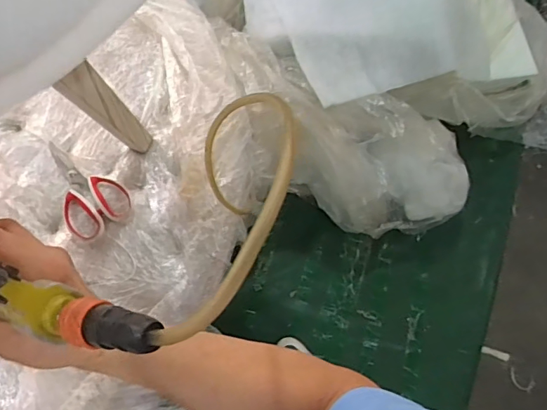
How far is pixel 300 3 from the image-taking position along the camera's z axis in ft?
4.261

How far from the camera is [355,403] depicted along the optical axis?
37.8 centimetres

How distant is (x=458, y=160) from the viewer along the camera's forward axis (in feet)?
4.345

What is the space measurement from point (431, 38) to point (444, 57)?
62 mm

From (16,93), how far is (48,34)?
55mm

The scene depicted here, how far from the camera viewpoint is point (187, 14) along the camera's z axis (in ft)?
2.861

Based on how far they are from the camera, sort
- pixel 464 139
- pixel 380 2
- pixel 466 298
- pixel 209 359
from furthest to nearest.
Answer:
pixel 464 139, pixel 466 298, pixel 380 2, pixel 209 359

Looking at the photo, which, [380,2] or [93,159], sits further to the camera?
[380,2]

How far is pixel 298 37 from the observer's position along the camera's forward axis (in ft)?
4.068

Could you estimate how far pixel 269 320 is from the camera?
1.421 meters

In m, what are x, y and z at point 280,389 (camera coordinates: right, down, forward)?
(0.006, 0.158, 0.404)

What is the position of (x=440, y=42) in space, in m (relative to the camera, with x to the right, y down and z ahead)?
(0.437, -0.425, 1.239)

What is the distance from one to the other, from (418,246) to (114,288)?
1.024 meters

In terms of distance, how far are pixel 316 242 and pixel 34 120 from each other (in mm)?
905

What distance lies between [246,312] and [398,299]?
0.457 m

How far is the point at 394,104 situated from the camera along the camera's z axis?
1.245m

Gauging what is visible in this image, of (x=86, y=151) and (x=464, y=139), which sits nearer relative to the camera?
(x=86, y=151)

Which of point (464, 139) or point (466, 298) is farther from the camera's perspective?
point (464, 139)

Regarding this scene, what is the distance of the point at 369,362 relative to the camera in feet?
4.394

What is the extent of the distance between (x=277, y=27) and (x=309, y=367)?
3.600 feet

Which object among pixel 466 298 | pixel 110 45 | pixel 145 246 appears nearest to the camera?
pixel 145 246

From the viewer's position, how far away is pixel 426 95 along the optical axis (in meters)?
1.397

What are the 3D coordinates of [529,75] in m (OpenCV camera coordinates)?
(0.799, -0.404, 1.478)
